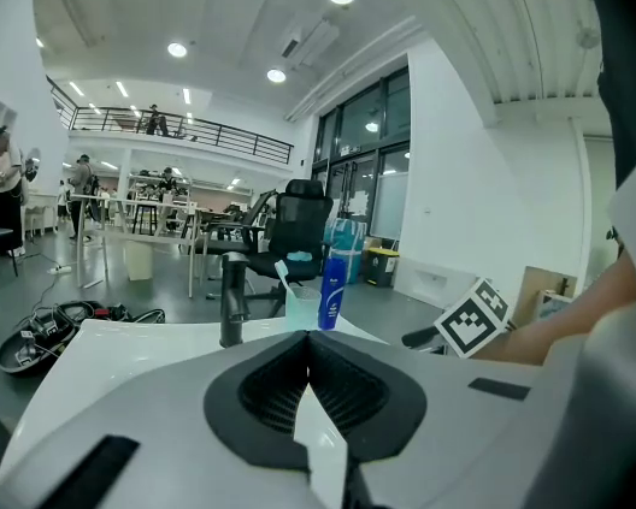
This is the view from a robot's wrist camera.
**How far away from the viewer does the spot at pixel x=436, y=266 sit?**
I'd estimate 84.3 inches.

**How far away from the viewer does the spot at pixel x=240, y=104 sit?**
I'd estimate 171.1 inches.

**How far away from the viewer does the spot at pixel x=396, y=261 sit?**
I'd estimate 101.8 inches.

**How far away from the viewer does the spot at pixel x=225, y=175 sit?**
I'd estimate 206.2 inches.

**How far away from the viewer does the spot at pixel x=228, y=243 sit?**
I'd estimate 59.5 inches.

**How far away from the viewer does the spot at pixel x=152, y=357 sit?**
I'd estimate 7.9 inches.

